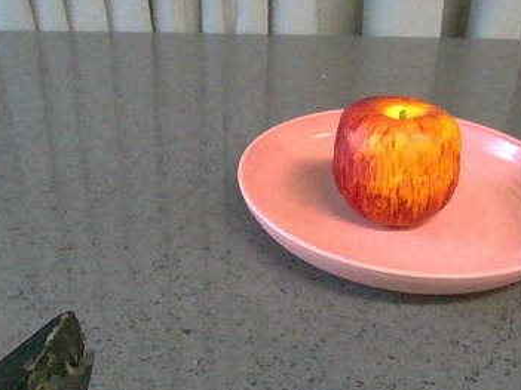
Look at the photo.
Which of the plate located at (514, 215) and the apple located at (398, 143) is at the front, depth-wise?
The apple.
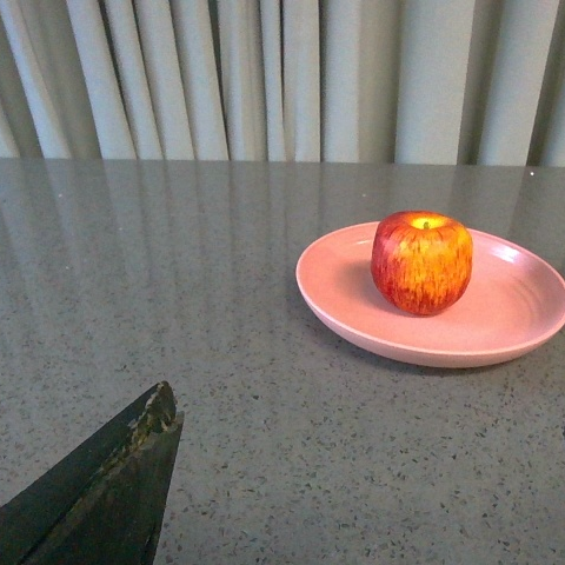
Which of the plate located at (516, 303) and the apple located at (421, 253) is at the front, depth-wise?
The apple.
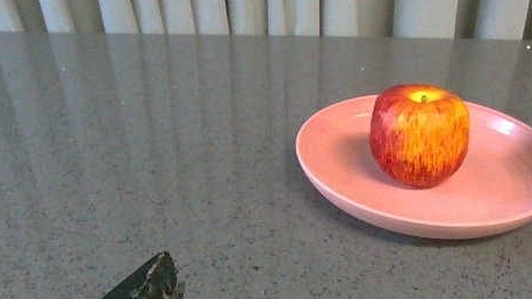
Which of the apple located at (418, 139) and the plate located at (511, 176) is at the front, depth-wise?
The apple.
